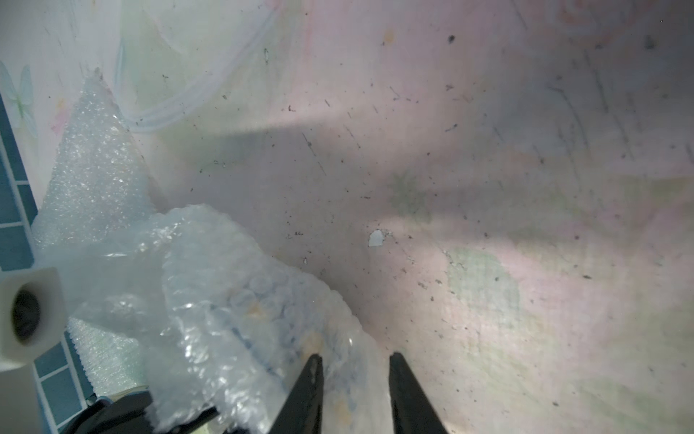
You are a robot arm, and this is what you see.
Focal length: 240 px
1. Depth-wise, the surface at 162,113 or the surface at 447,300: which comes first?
the surface at 447,300
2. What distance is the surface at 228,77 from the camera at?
about 18.4 cm
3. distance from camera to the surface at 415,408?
about 6.7 cm
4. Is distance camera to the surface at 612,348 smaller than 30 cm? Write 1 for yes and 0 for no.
1
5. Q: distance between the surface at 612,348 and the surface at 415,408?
about 12.3 cm
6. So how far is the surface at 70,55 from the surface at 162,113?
about 16.0 cm
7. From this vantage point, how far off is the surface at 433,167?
about 13.7 cm
